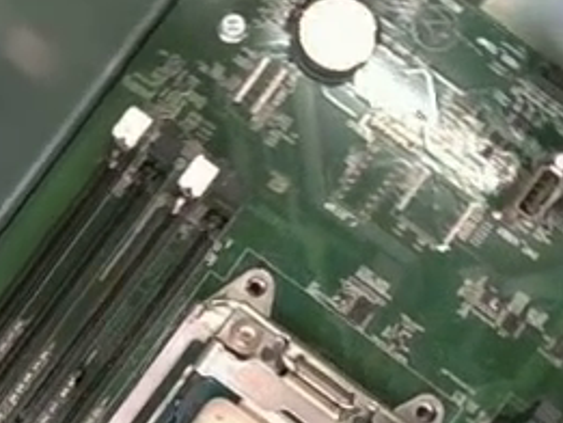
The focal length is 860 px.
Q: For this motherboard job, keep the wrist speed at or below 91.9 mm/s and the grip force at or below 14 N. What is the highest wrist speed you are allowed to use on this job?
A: The highest wrist speed allowed is 91.9 mm/s.
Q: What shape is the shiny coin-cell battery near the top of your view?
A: The battery is round, like a flat disc.
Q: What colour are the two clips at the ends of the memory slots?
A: The two clips are white.
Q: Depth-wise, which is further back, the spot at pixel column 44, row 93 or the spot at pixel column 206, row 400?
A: spot at pixel column 206, row 400
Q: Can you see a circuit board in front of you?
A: Yes, a circuit board fills most of your view.
